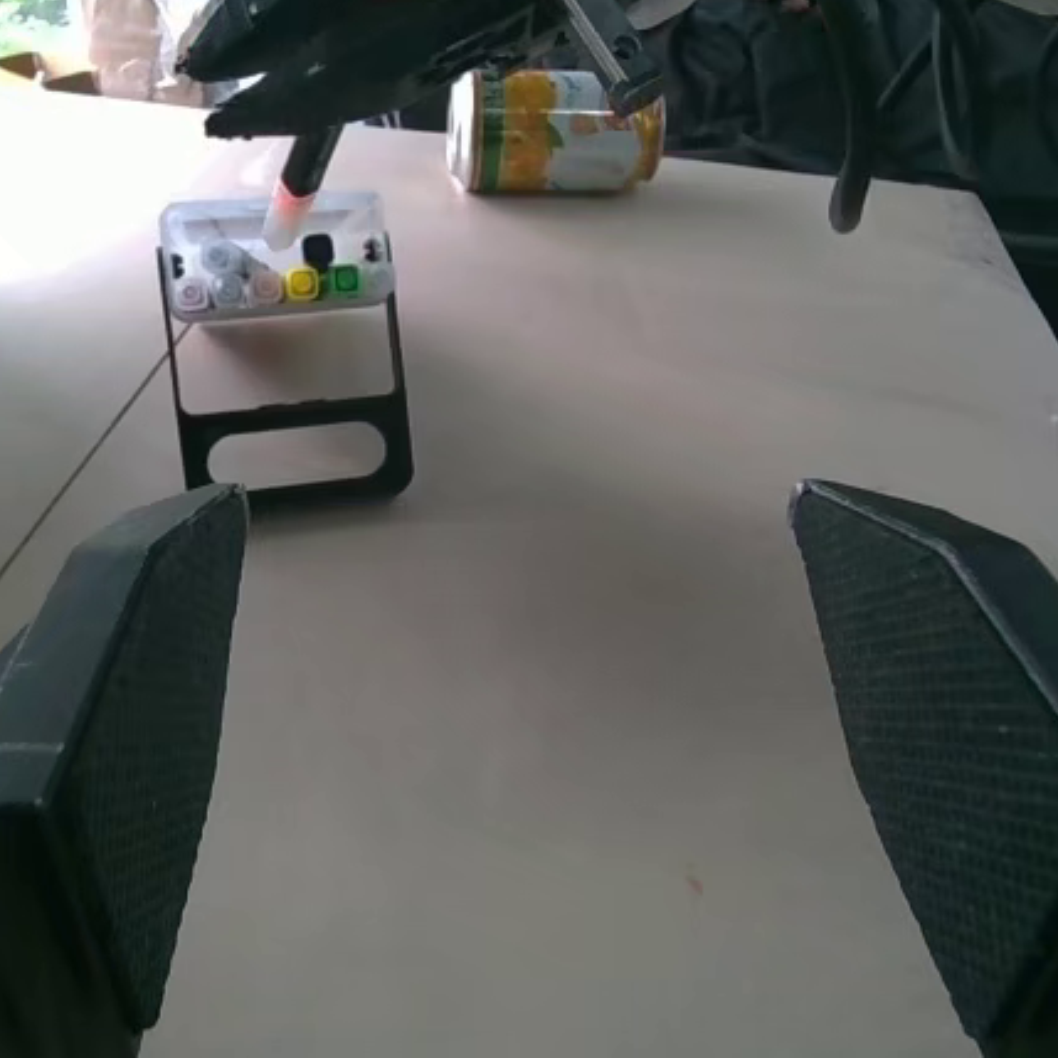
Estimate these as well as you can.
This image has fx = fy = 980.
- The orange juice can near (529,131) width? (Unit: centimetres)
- Close to 5.9 centimetres.
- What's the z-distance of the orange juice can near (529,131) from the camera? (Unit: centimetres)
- Roughly 48.8 centimetres from the viewpoint.
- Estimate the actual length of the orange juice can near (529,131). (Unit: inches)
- Around 4.2 inches, longest side.
